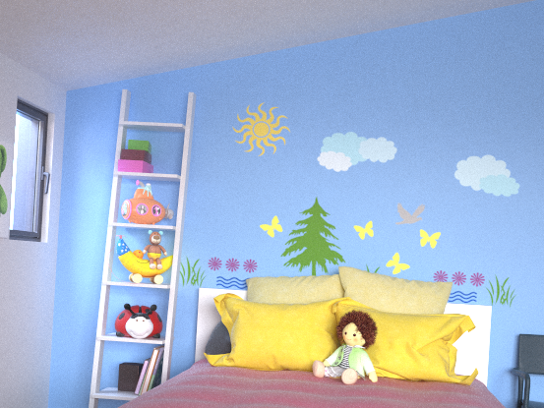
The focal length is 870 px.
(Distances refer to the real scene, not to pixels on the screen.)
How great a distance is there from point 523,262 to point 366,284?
893 mm

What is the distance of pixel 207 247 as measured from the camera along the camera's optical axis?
187 inches

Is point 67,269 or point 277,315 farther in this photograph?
point 67,269

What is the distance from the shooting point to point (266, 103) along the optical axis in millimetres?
4770

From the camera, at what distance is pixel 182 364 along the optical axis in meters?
4.72

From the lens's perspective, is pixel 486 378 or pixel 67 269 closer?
pixel 486 378

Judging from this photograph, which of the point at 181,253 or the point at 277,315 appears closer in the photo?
the point at 277,315

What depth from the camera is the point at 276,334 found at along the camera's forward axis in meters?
3.98

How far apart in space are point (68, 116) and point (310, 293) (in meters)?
1.70

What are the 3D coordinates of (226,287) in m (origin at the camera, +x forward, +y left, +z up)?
(4.72, 0.25, -0.46)

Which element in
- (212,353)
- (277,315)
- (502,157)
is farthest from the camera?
(502,157)

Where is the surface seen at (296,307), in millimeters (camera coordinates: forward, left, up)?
(4071, -116, -486)

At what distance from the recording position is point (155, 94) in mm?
4845

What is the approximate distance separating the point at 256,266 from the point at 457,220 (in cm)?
111

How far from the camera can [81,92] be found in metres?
4.89

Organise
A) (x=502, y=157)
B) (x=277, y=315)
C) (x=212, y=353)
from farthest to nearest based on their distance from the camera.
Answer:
(x=502, y=157) > (x=212, y=353) > (x=277, y=315)

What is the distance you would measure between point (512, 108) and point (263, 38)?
136 cm

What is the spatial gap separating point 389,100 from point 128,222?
1.56 metres

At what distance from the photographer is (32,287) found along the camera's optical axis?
4.52 m

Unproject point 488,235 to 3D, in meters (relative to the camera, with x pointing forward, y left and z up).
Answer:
(4.58, -1.15, -0.17)

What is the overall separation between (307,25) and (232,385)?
75.0 inches

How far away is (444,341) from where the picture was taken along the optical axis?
4.04m

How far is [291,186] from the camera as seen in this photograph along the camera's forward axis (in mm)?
4721
